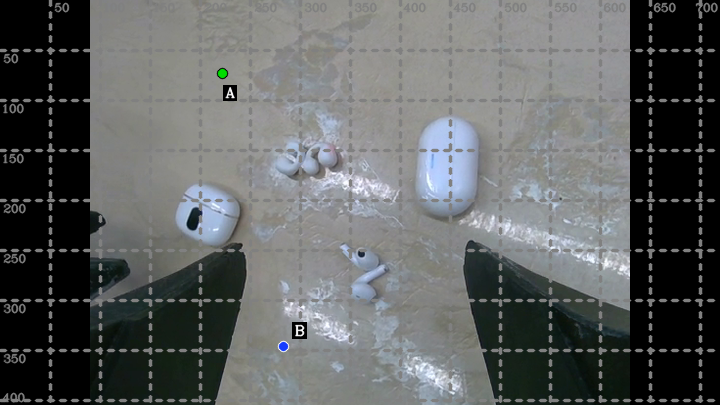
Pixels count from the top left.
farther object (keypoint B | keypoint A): keypoint A
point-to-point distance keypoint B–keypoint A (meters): 0.247
